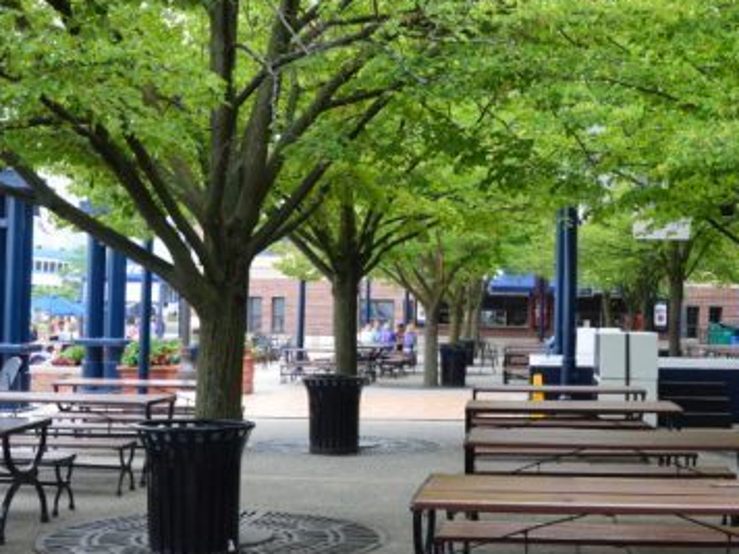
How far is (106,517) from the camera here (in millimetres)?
9974

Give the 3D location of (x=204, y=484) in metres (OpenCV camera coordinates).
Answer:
(-1.09, 1.38, 8.02)

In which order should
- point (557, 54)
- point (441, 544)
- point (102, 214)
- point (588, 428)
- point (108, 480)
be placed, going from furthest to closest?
1. point (102, 214)
2. point (108, 480)
3. point (588, 428)
4. point (557, 54)
5. point (441, 544)

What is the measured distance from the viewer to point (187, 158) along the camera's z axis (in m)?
10.5

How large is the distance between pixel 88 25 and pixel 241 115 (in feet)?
15.6

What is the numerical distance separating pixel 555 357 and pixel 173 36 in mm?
10364

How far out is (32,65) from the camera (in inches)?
291

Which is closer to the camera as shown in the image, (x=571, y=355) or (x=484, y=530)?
(x=484, y=530)

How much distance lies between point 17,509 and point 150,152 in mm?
3808

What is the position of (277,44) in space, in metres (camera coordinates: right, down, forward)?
(-0.71, -1.79, 9.23)

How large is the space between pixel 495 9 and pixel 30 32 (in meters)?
3.16

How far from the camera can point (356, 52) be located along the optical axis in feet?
31.1

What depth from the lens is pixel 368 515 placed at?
10021 mm

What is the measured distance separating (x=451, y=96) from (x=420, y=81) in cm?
24

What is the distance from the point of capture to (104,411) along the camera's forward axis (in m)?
14.0

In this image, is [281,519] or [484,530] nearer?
[484,530]

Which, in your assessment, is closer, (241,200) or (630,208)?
(241,200)

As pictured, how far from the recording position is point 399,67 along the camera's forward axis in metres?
8.16

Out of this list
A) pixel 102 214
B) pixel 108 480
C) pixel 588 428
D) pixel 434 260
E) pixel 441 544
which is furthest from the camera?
pixel 434 260

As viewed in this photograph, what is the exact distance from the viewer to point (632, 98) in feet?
29.9

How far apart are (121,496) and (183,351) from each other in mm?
19776

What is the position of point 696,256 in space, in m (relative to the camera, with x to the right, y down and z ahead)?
(8.34, -0.53, 29.66)

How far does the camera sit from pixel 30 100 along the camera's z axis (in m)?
7.40
